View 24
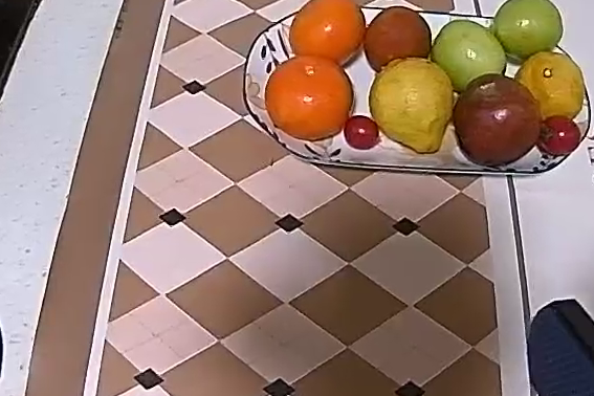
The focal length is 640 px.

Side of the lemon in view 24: right.
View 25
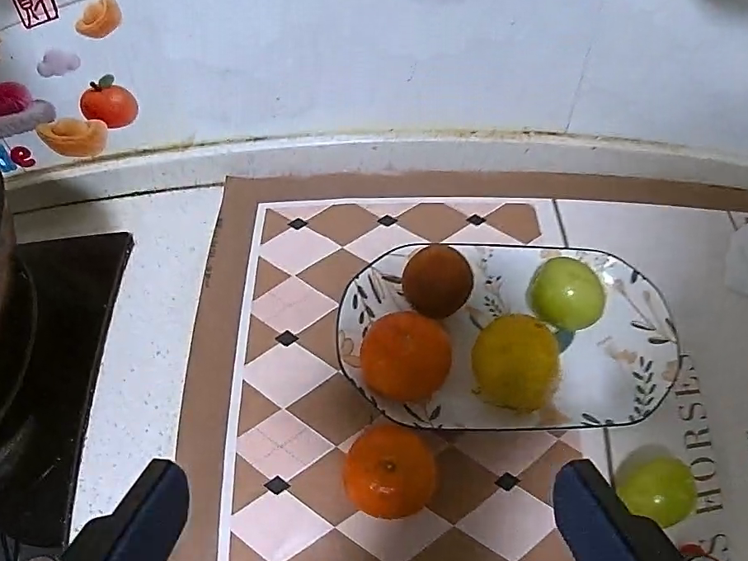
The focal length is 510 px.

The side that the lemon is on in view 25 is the right.
